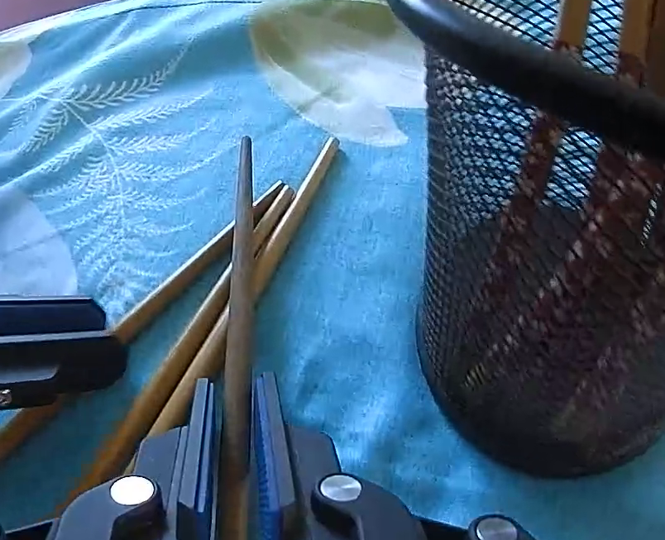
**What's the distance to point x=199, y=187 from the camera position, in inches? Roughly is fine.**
Maybe 7 inches.

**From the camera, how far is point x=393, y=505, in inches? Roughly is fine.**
Roughly 3 inches.

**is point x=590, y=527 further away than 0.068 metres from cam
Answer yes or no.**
yes

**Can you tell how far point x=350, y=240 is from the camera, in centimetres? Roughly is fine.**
It's 16 centimetres away.

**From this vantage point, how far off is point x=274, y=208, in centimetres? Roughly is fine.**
That's 17 centimetres.

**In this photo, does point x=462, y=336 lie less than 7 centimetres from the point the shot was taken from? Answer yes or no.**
no

